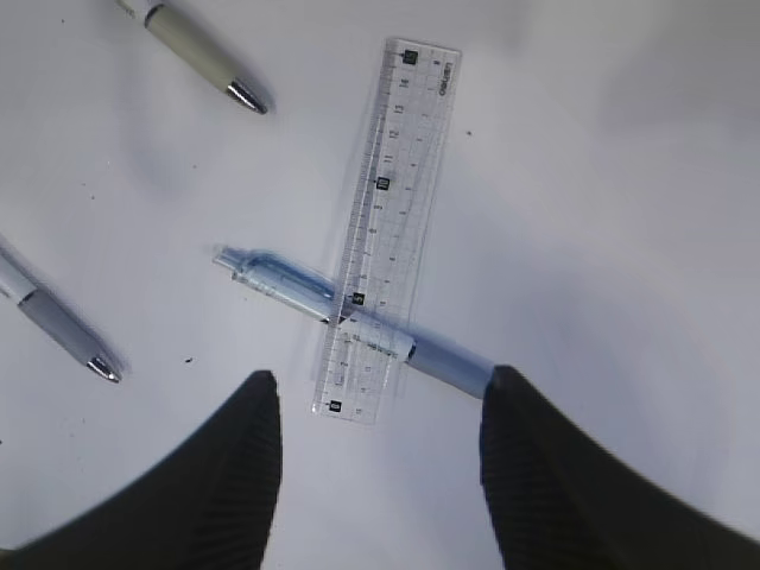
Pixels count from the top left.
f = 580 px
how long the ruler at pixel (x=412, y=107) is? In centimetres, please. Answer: Roughly 17 centimetres.
